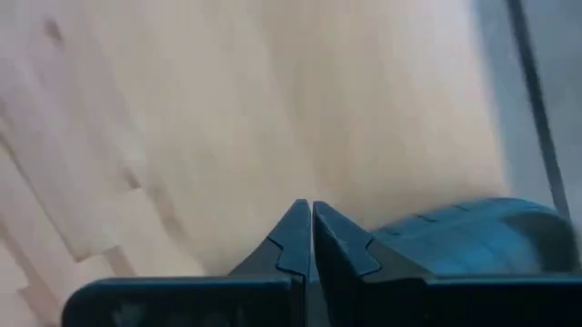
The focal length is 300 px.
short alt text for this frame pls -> Dark gripper over a pale wooden surface
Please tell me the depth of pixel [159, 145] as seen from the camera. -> 279mm
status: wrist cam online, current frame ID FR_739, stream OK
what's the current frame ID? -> FR_739
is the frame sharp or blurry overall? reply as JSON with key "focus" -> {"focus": "blurry"}
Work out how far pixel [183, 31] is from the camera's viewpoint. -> 267mm
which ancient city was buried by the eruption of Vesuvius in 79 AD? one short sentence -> Pompeii was buried by that eruption.
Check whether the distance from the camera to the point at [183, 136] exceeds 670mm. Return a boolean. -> false
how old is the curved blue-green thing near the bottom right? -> can't tell from a photo
